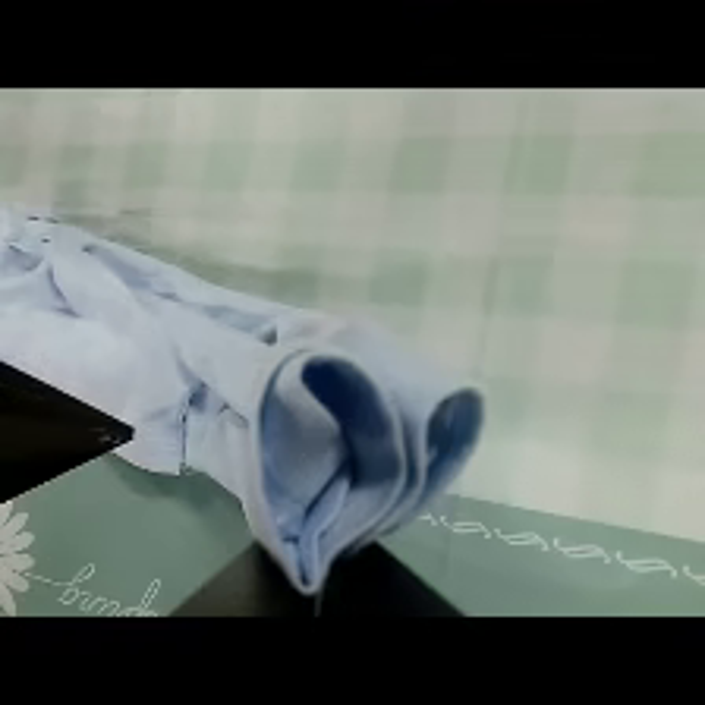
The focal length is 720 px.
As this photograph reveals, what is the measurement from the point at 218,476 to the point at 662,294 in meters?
0.316

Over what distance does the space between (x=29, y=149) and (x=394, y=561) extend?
623 mm

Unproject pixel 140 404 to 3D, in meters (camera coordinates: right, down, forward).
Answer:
(-0.128, 0.009, 0.557)

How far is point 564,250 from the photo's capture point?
0.444 m

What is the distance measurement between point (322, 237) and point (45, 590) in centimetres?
35.5

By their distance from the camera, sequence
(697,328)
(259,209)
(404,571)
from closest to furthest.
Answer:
(404,571), (697,328), (259,209)

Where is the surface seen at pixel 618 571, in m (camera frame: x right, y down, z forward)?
(0.177, 0.101, 0.409)

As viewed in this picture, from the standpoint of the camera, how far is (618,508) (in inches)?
16.27

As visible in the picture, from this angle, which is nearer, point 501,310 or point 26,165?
point 501,310

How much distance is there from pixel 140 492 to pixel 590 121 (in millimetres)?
405

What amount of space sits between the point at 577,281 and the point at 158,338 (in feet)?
1.005

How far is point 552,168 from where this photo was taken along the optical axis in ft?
1.487

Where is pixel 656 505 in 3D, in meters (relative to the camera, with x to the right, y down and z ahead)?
(0.196, 0.063, 0.405)

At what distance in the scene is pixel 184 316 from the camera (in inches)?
22.03

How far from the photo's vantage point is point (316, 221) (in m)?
0.522

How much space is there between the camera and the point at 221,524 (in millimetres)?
523

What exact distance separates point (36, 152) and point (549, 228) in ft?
1.497

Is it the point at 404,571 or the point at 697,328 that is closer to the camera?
the point at 404,571

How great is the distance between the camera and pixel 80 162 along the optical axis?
0.627 metres

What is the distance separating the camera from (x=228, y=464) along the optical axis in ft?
1.742

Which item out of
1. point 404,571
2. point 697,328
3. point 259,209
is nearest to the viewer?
point 404,571

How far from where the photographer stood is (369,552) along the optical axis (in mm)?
162
